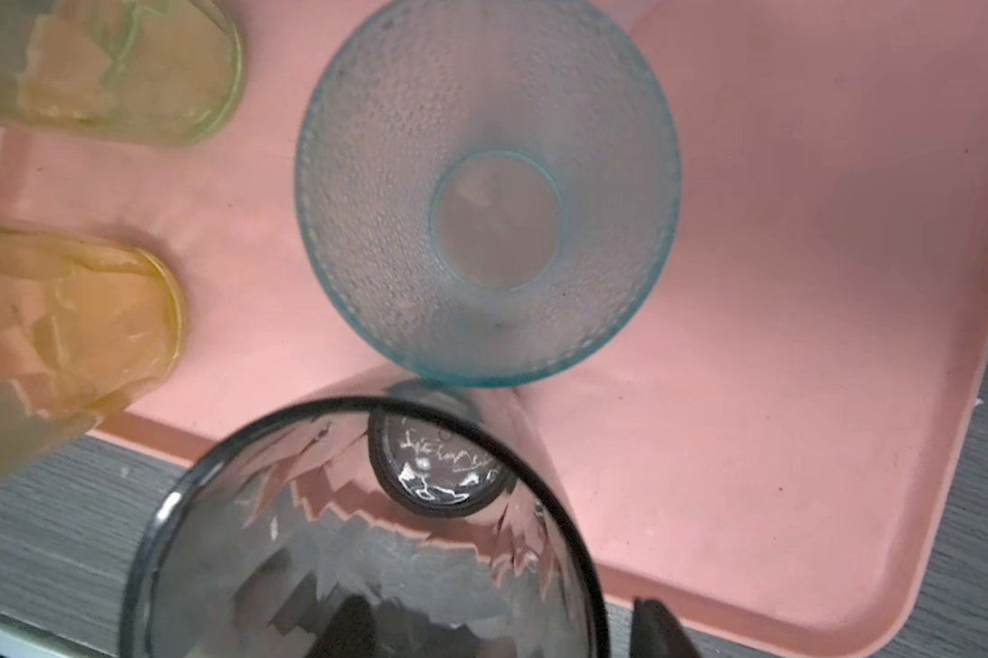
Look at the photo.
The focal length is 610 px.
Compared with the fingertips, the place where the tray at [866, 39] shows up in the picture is higher.
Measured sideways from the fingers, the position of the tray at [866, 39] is 14 cm right.
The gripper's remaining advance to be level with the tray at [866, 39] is 19 cm.
